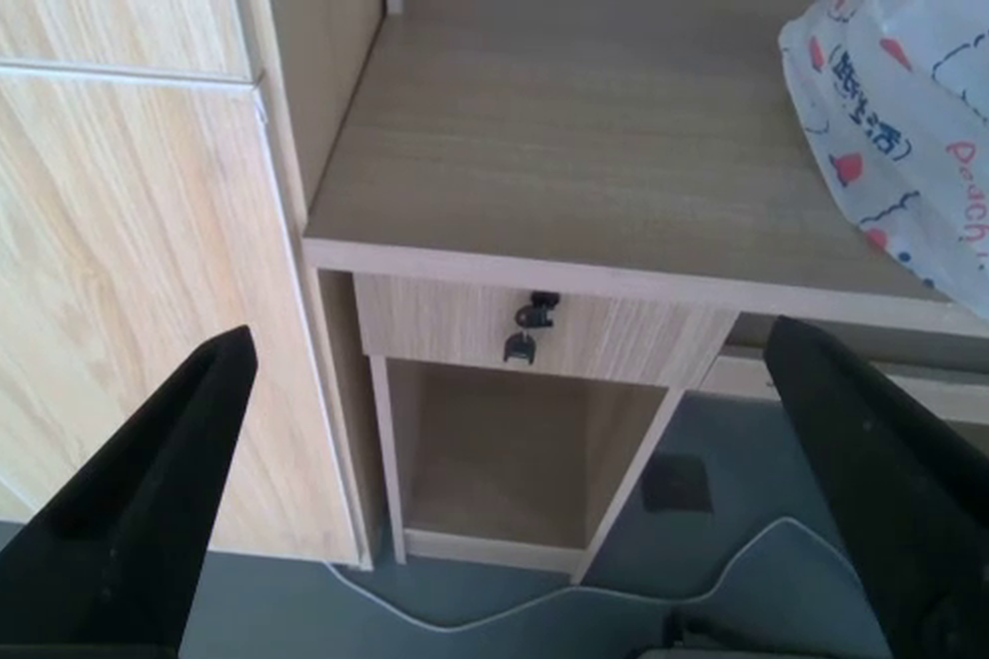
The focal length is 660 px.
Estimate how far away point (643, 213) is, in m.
0.480
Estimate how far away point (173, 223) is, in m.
0.461
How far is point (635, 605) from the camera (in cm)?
103.8
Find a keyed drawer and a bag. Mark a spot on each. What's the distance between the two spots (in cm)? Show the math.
Keyed drawer: pixel (631, 341), depth ≈ 52.2 cm
Bag: pixel (937, 89), depth ≈ 38.9 cm
Difference across the image ≈ 20.9 cm
Depth difference = 52.2 - 38.9 = 13.3 cm
Total distance = √(difference across the image² + depth difference²) = √(20.9² + 13.3²) = 24.8 cm
